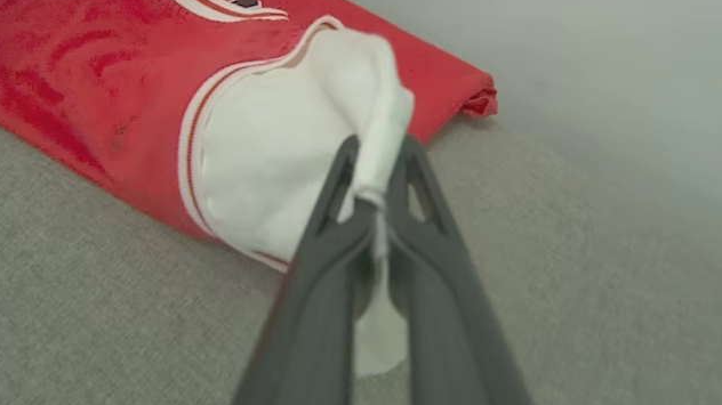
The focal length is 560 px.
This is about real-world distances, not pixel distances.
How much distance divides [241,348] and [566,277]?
6.19 inches

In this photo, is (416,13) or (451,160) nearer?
(451,160)

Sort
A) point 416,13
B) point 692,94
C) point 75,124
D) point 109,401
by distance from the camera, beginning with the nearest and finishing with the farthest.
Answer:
point 109,401 → point 75,124 → point 692,94 → point 416,13

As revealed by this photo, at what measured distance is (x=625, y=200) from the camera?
1.073 ft

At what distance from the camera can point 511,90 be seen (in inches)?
20.21

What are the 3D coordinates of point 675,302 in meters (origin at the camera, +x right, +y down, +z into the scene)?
(0.160, 0.051, 0.288)

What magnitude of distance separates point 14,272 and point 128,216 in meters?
0.046

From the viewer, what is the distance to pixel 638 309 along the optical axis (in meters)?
0.279

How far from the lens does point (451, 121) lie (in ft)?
1.091

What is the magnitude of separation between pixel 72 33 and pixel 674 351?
32.9 centimetres

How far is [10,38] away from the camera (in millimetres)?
267

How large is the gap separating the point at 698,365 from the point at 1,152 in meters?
0.336

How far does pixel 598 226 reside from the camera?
30.7 centimetres

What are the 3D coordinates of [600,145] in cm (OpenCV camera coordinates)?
(21.9, -5.2, 50.2)

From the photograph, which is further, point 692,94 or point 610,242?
point 692,94

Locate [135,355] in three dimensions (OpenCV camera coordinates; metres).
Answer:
(-0.083, 0.055, 0.217)

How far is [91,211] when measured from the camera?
0.803 feet

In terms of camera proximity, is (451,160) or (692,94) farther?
(692,94)

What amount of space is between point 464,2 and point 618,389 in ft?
1.126

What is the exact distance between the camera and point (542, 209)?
304mm

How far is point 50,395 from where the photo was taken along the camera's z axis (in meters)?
0.205

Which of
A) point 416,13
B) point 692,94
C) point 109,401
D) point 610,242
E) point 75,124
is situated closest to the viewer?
point 109,401

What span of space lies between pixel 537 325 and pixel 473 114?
0.140m
